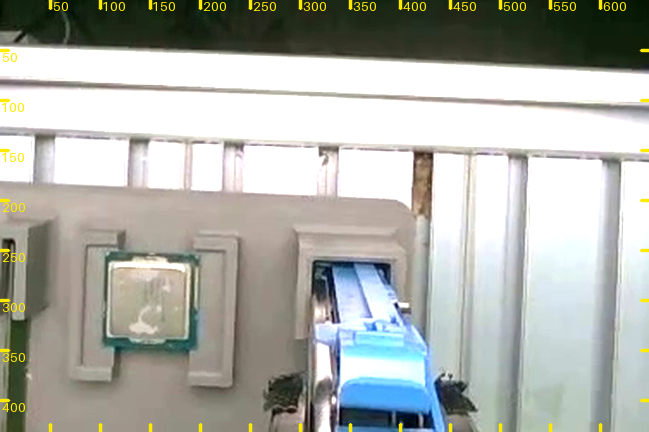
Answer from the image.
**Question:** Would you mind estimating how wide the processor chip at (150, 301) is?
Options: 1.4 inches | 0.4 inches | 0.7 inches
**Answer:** 1.4 inches

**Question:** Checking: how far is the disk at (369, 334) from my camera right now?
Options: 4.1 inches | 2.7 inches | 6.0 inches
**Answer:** 6.0 inches

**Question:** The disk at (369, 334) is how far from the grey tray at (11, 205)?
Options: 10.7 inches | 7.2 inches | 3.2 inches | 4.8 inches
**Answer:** 7.2 inches

